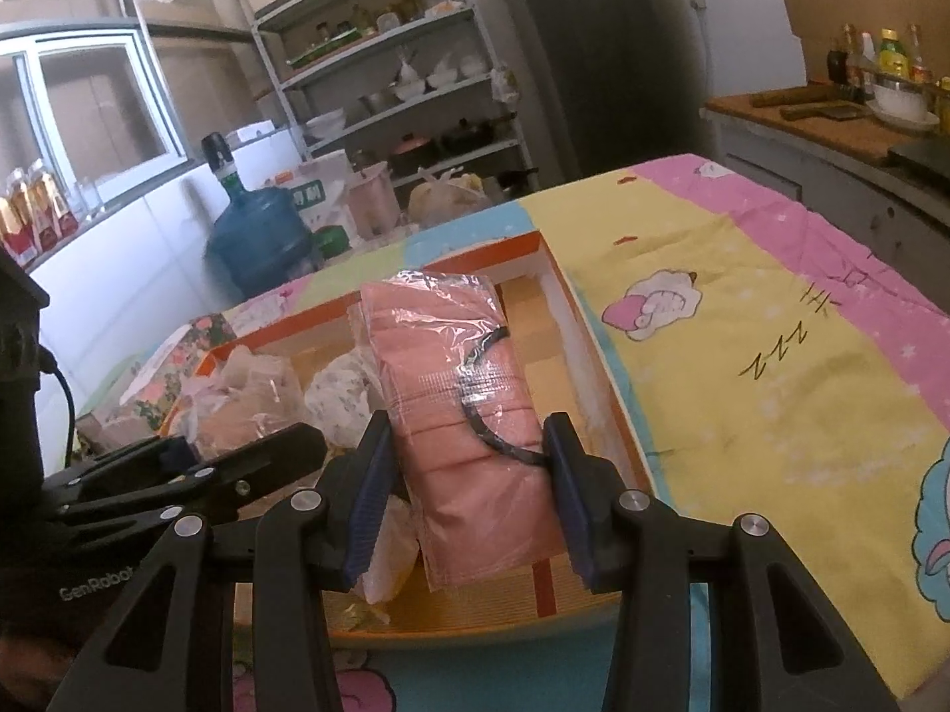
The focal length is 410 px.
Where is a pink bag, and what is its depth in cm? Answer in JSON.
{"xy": [484, 506], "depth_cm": 9.5}
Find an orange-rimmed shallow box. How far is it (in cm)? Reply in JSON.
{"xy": [536, 599], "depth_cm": 11.3}
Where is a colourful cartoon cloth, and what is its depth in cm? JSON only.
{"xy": [788, 381], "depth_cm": 13.9}
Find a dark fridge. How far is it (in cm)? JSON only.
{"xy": [607, 66], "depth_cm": 143.0}
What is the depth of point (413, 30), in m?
1.528
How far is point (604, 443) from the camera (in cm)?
15.5
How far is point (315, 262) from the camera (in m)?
1.040
